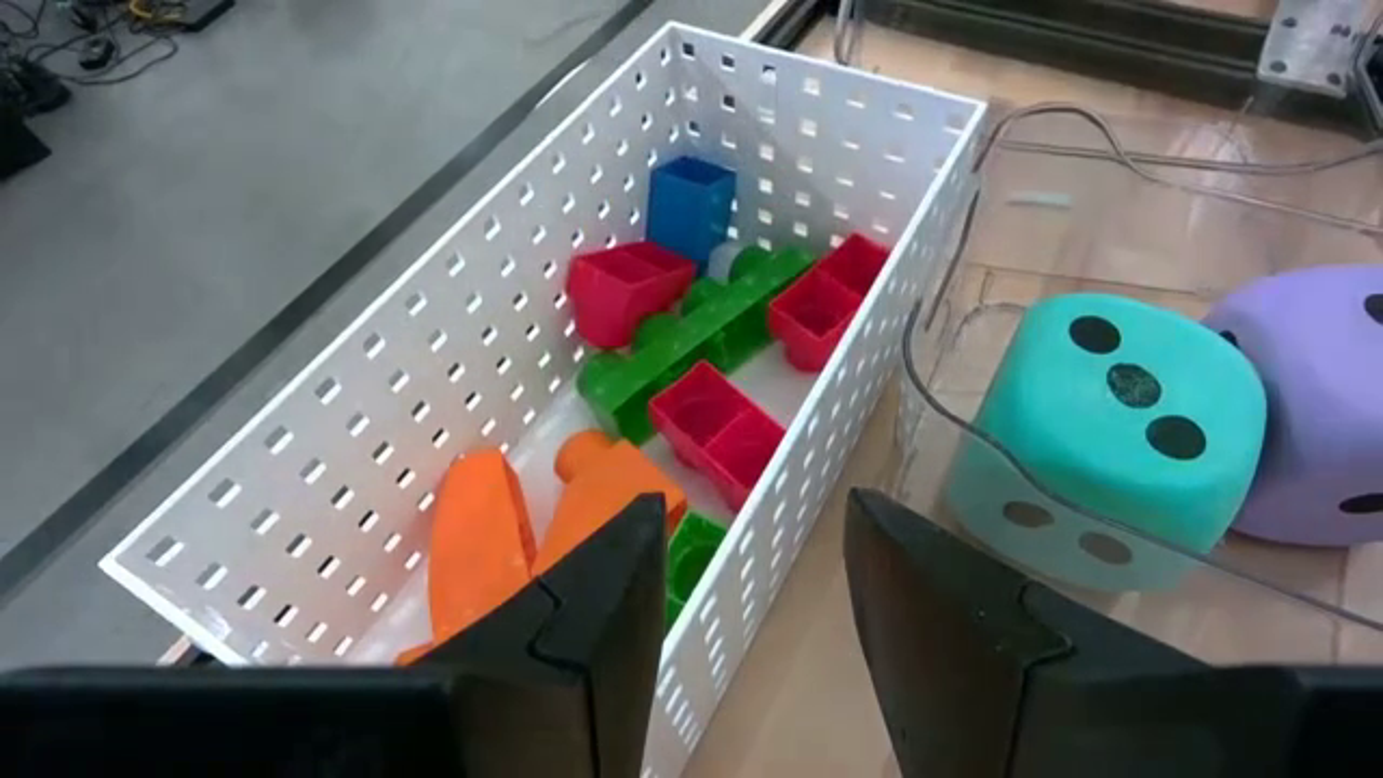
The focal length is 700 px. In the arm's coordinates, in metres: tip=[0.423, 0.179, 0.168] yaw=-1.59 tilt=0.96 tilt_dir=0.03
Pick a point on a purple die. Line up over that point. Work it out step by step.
Purple die: at (1299, 320)
Where the gripper would land: (761, 726)
Error right in the picture ≈ 0.194 m
Error up in the picture ≈ 0.114 m
Picture right, in the arm's axes = (cos(yaw), sin(yaw)) = (cos(-1.59), sin(-1.59)) = (-0.019, -1.000)
Picture up, in the arm's axes = (-sin(yaw), cos(yaw)) = (1.000, -0.019)
Move = error right × picture right + error up × picture up = 0.194 × (-0.019, -1.000) + 0.114 × (1.000, -0.019) = (0.110, -0.196) m
Target = tip + move = (0.423, 0.179) + (0.110, -0.196) = (0.533, -0.017) m
Distance to move = √(0.110² + (-0.196)²) = 0.225 m
Lined up before the move (within 0.02 m)? 0.225 ≥ 0.02, so no
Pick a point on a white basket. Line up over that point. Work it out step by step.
White basket: at (271, 558)
Where the gripper would land: (761, 726)
Error right in the picture ≈ -0.155 m
Error up in the picture ≈ 0.038 m
Picture right, in the arm's axes = (cos(yaw), sin(yaw)) = (cos(-1.59), sin(-1.59)) = (-0.019, -1.000)
Picture up, in the arm's axes = (-sin(yaw), cos(yaw)) = (1.000, -0.019)
Move = error right × picture right + error up × picture up = -0.155 × (-0.019, -1.000) + 0.038 × (1.000, -0.019) = (0.041, 0.154) m
Target = tip + move = (0.423, 0.179) + (0.041, 0.154) = (0.464, 0.333) m
Distance to move = √(0.041² + 0.154²) = 0.159 m
Lined up before the move (within 0.02 m)? 0.159 ≥ 0.02, so no
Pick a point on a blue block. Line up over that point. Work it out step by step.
Blue block: at (694, 184)
Where the gripper would land: (761, 726)
Error right in the picture ≈ -0.020 m
Error up in the picture ≈ 0.224 m
Picture right, in the arm's axes = (cos(yaw), sin(yaw)) = (cos(-1.59), sin(-1.59)) = (-0.019, -1.000)
Picture up, in the arm's axes = (-sin(yaw), cos(yaw)) = (1.000, -0.019)
Move = error right × picture right + error up × picture up = -0.020 × (-0.019, -1.000) + 0.224 × (1.000, -0.019) = (0.224, 0.016) m
Target = tip + move = (0.423, 0.179) + (0.224, 0.016) = (0.647, 0.195) m
Distance to move = √(0.224² + 0.016²) = 0.225 m
Lined up before the move (within 0.02 m)? 0.225 ≥ 0.02, so no
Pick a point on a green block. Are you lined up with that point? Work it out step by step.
Green block: at (718, 333)
Where the gripper would land: (761, 726)
Error right in the picture ≈ -0.012 m
Error up in the picture ≈ 0.162 m
Picture right, in the arm's axes = (cos(yaw), sin(yaw)) = (cos(-1.59), sin(-1.59)) = (-0.019, -1.000)
Picture up, in the arm's axes = (-sin(yaw), cos(yaw)) = (1.000, -0.019)
Move = error right × picture right + error up × picture up = -0.012 × (-0.019, -1.000) + 0.162 × (1.000, -0.019) = (0.162, 0.009) m
Target = tip + move = (0.423, 0.179) + (0.162, 0.009) = (0.585, 0.188) m
Distance to move = √(0.162² + 0.009²) = 0.162 m
Lined up (within 0.02 m)? 0.162 ≥ 0.02, so no
